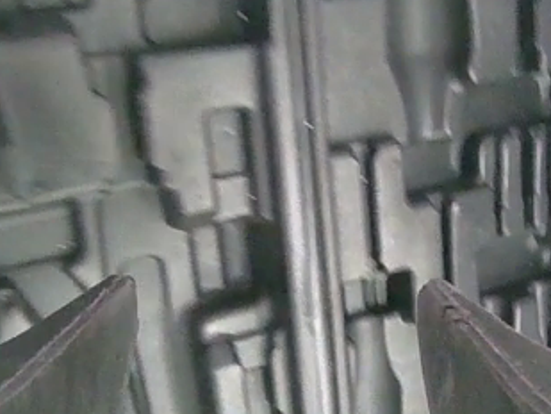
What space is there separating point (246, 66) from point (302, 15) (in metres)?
0.03

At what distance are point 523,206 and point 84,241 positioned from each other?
0.605 ft

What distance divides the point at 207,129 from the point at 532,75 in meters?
0.15

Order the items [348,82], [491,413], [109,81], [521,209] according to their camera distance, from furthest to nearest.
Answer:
1. [521,209]
2. [348,82]
3. [109,81]
4. [491,413]

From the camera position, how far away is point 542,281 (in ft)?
1.02

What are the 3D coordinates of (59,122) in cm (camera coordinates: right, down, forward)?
(-6.4, -2.5, 20.7)

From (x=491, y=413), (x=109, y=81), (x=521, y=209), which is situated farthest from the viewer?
(x=521, y=209)

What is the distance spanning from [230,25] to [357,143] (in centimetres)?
6.4

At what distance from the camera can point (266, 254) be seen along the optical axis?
24.8cm

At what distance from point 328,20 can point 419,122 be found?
0.197 ft

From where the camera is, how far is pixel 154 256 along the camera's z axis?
0.24m

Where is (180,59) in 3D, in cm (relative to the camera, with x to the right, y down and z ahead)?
(-3.0, -4.6, 21.9)

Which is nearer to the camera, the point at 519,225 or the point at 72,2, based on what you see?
the point at 72,2

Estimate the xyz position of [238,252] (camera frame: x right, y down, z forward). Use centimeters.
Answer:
(-1.3, 1.6, 25.1)

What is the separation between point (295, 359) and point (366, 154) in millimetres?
82

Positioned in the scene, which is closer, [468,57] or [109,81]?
[109,81]

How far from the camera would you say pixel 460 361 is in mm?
112

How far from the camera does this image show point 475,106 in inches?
11.23

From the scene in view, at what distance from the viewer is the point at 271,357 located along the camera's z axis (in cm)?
25.5

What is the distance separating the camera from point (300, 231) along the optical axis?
0.802ft

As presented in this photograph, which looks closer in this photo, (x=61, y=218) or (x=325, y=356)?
(x=61, y=218)

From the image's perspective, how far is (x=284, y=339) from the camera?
255 millimetres

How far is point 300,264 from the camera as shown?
0.25 m
